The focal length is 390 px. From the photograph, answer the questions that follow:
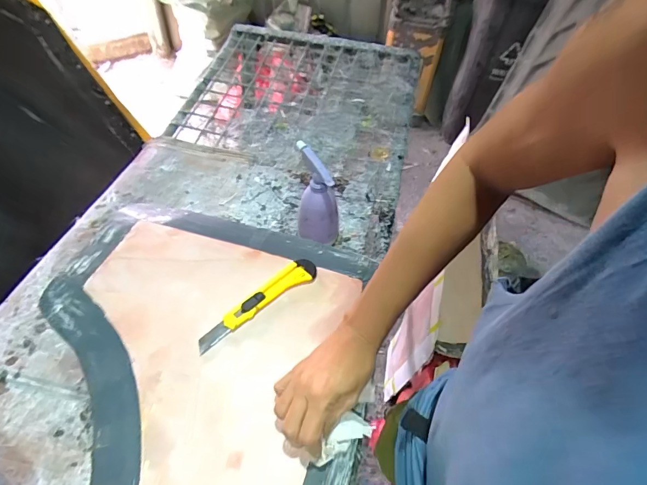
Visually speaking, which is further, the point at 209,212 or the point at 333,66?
the point at 333,66

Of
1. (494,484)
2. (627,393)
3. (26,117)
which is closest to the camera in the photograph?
(627,393)

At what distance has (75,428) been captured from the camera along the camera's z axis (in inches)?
22.81

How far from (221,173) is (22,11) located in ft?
2.496

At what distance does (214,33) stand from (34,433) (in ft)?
5.397

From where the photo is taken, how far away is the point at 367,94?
1100mm

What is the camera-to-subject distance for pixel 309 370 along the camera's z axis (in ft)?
1.349

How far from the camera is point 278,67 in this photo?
3.707 feet

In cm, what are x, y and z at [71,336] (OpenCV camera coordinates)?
(-31.6, 11.7, 49.2)

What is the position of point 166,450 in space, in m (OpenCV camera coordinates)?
(-0.163, 0.215, 0.406)

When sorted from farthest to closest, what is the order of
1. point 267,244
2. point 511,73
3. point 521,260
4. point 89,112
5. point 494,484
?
point 511,73 > point 521,260 > point 89,112 > point 267,244 > point 494,484

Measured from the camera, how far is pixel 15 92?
1128mm

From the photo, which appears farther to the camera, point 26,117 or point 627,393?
point 26,117

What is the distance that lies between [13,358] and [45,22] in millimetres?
985

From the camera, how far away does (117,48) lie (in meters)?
2.050

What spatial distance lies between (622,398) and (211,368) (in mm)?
397

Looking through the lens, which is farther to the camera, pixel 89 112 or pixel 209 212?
pixel 89 112

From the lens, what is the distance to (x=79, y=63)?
1.233m

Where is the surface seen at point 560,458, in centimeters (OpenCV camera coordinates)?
(13.9, 12.7, 23.1)

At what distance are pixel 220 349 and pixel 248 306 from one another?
0.064m

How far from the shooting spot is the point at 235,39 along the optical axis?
113.6cm

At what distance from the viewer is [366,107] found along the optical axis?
1071 millimetres

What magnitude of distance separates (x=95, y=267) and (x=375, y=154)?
66.5cm
